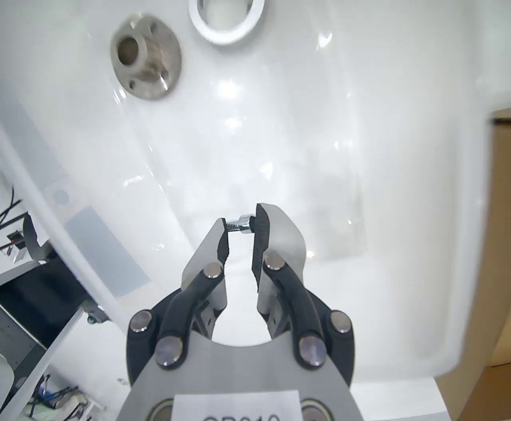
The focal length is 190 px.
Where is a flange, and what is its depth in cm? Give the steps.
Location: (145, 62)
Edge pixels: (135, 15), (157, 99)
Size in pixels = √((157 − 135)² + (99 − 15)²) = 87 px
Physical size ≈ 6.6 cm
Distance from the camera = focal length × physical size / size in pixels = 190 × 6.6 / 87 = 14.4 cm
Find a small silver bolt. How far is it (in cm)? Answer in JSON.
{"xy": [241, 227], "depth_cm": 11.5}
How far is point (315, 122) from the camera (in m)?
0.148
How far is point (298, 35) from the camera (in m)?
0.126
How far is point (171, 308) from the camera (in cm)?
6.8
